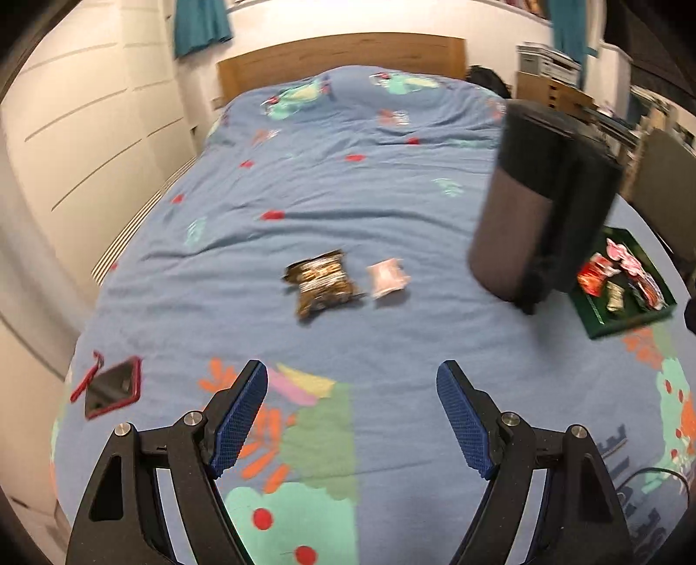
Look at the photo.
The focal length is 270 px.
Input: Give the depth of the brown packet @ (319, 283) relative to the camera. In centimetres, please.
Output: That's 30.8 cm.
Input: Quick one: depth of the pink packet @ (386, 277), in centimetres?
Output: Roughly 31.3 cm.
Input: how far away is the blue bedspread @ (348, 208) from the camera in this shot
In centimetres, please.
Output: Roughly 44.2 cm.
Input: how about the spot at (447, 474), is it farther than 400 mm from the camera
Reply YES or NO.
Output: NO
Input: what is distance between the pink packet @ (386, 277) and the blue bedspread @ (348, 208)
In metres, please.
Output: I get 0.186 m.
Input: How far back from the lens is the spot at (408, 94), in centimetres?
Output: It's roughly 88.5 cm from the lens.
